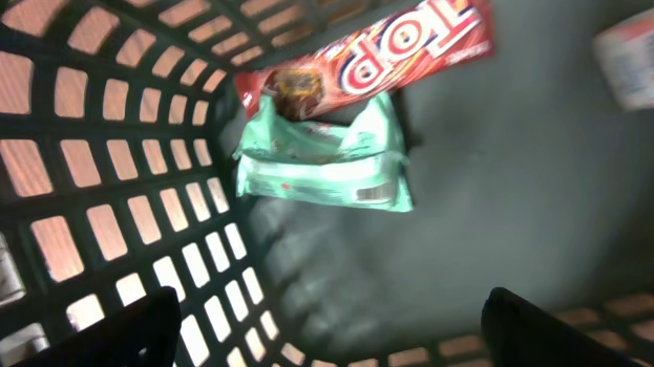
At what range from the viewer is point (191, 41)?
19.1 cm

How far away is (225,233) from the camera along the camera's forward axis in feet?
0.795

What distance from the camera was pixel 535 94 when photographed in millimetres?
228

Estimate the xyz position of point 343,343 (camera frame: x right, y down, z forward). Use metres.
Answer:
(0.013, 0.127, 0.269)

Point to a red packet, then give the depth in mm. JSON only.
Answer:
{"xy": [380, 55], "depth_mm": 217}

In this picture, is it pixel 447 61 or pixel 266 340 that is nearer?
pixel 447 61

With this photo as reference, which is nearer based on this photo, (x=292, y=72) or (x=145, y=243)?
(x=145, y=243)

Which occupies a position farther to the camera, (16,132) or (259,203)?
(259,203)

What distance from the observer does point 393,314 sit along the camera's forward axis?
0.260 m

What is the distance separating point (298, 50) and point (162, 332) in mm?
196

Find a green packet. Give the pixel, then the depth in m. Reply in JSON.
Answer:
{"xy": [327, 159], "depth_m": 0.220}

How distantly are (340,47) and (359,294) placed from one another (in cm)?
17.9

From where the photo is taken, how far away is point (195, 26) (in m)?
0.182

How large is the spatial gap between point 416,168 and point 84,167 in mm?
198

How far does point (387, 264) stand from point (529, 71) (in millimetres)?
167

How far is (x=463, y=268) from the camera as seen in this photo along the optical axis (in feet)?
0.815

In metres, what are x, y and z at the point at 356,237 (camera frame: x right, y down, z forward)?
(0.022, 0.041, 0.259)

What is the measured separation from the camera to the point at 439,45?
216 millimetres

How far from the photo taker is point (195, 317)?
0.633 feet
